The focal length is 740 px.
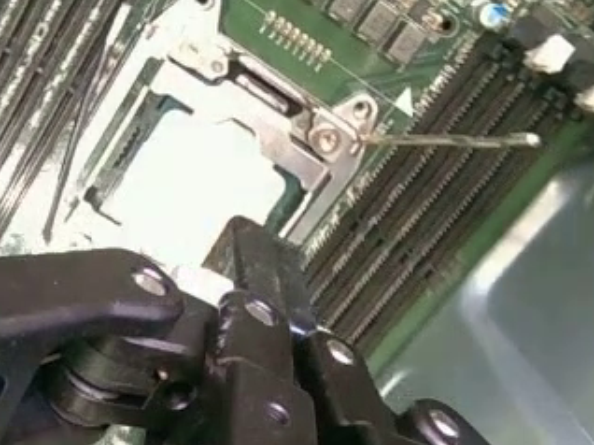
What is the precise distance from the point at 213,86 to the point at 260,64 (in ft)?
0.05

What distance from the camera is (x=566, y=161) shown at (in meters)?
0.24

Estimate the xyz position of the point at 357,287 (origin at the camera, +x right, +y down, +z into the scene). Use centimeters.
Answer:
(2.0, 2.2, 25.0)

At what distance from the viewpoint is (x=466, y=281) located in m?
0.26

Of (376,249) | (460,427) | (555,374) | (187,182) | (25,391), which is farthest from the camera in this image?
(376,249)

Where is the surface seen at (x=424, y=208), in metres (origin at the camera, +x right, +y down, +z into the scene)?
(0.040, -0.004, 0.245)

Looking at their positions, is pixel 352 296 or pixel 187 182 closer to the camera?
pixel 187 182

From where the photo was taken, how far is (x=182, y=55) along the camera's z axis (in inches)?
8.42

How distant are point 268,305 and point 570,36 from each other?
0.474ft

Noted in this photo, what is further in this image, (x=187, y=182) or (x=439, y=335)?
(x=439, y=335)

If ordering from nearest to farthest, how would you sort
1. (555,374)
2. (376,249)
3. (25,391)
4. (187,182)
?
(25,391), (555,374), (187,182), (376,249)

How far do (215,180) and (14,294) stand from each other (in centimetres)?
13.9

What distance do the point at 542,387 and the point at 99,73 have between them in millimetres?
151

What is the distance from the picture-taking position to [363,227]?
0.24 meters

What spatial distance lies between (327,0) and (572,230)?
0.324ft

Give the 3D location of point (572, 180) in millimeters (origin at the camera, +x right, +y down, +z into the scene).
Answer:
(85, -12, 244)

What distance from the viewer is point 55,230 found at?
22.7 cm

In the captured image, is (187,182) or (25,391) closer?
(25,391)

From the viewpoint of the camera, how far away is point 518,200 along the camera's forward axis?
24.9 cm

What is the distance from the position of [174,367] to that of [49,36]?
0.13 metres

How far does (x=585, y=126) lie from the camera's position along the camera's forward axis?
241 mm

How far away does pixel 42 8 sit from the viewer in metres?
0.21

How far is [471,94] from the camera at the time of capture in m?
0.23
